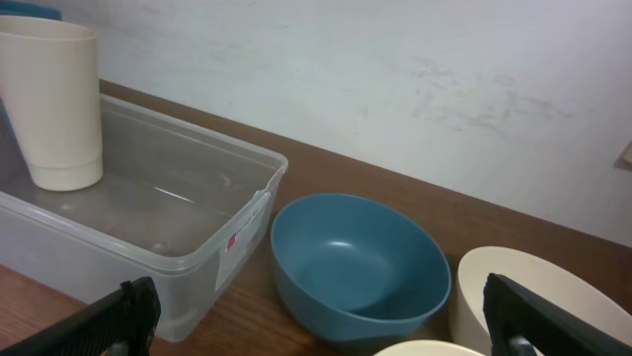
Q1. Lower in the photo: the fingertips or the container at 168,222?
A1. The fingertips

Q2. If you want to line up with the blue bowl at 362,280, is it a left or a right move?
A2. Right

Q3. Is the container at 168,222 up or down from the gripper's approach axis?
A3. Down

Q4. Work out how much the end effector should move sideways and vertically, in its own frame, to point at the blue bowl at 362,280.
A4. Right: 5.3 centimeters; down: 17.4 centimeters

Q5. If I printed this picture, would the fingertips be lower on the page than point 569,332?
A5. No

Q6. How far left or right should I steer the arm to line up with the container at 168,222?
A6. Left: 16.5 centimeters

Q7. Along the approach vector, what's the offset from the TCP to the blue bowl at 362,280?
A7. Approximately 19.8 centimeters

